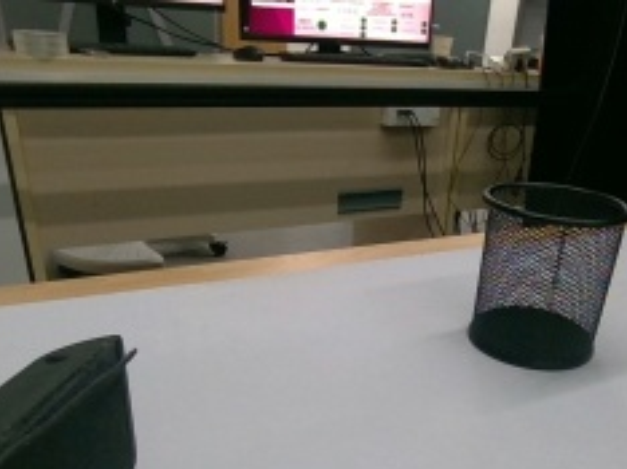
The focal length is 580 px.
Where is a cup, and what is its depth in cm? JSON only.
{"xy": [553, 226], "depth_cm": 32.4}
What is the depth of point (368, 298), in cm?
45.3
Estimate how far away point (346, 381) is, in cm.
34.1
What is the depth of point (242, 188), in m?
1.521
